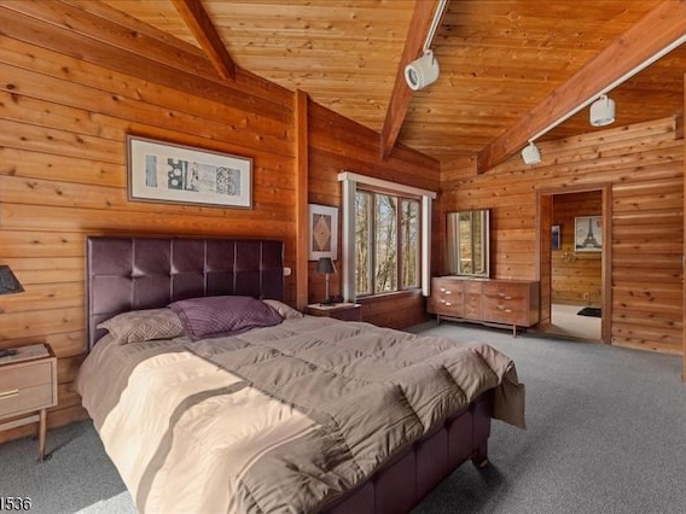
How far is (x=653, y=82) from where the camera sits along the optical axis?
335cm

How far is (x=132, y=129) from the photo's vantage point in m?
2.84

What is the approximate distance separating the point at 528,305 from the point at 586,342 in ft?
2.79

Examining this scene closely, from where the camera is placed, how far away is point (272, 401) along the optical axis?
1.39 meters

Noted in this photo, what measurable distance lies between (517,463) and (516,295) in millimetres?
3147

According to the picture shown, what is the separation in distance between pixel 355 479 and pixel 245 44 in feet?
10.6

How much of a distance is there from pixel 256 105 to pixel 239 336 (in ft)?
7.51

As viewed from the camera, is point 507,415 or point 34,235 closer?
point 507,415

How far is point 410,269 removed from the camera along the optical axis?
564cm

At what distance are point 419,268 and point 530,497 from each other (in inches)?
160

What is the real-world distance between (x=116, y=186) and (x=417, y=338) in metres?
2.45

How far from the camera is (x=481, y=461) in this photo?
2.07 m

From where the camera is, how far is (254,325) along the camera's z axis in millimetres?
2720

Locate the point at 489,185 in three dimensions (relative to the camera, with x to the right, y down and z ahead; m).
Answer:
(2.27, -1.11, 5.59)

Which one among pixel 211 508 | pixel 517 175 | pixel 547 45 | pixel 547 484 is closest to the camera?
pixel 211 508

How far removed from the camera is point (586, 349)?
14.3ft

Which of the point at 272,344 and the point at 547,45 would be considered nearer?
the point at 272,344

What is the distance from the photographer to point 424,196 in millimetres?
5627

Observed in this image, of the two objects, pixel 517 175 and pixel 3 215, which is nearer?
pixel 3 215

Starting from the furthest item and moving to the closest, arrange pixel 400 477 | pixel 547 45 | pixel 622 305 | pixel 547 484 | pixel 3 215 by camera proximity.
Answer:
pixel 622 305 > pixel 547 45 > pixel 3 215 > pixel 547 484 > pixel 400 477

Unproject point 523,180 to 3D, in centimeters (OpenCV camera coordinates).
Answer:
(263, -112, 525)

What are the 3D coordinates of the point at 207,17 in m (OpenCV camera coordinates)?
(-0.99, -1.75, 2.70)

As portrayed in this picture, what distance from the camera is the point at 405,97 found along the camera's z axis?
332 cm
